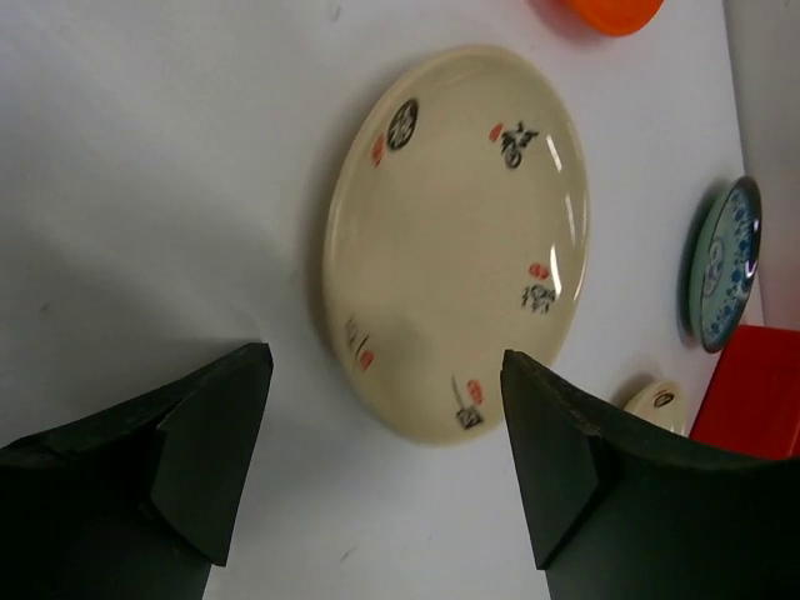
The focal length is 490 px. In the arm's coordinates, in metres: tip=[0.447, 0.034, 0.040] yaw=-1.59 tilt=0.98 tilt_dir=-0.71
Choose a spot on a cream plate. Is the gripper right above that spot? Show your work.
Cream plate: pixel (456, 238)
Where the gripper would land: (350, 349)
Offset right in the image ≈ 0.059 m
Offset up in the image ≈ 0.033 m
Image right, in the arm's axes = (cos(yaw), sin(yaw)) = (cos(-1.59), sin(-1.59)) = (-0.019, -1.000)
Image up, in the arm's axes = (-sin(yaw), cos(yaw)) = (1.000, -0.019)
Move = offset right × image right + offset up × image up = 0.059 × (-0.019, -1.000) + 0.033 × (1.000, -0.019) = (0.032, -0.060) m
New position = tip + move = (0.447, 0.034) + (0.032, -0.060) = (0.479, -0.026) m
Length of the move = √(0.032² + (-0.060)²) = 0.068 m
Lined up (within 0.02 m)? 0.068 ≥ 0.02, so no
